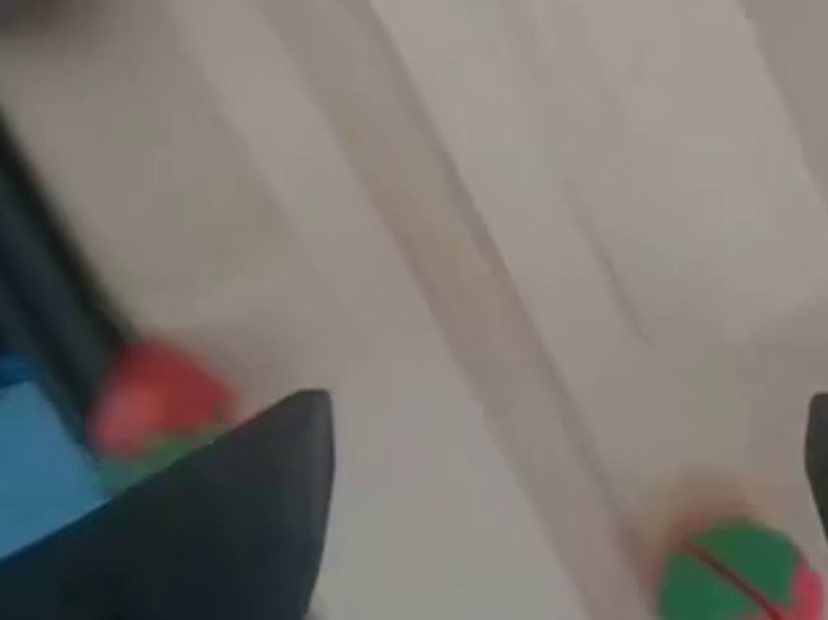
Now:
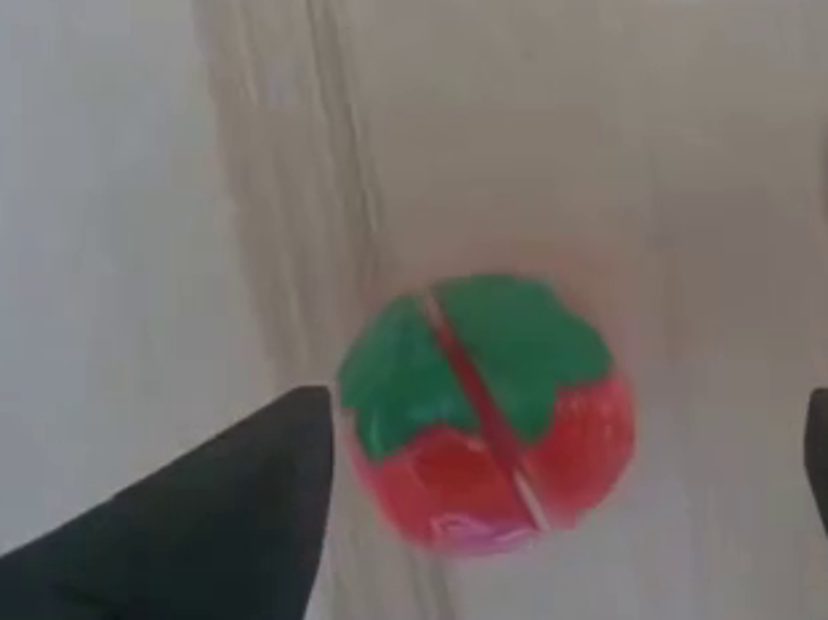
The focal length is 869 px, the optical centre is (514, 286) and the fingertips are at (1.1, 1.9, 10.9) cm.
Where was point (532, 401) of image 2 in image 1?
[782, 590]
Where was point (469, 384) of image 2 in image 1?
[749, 593]
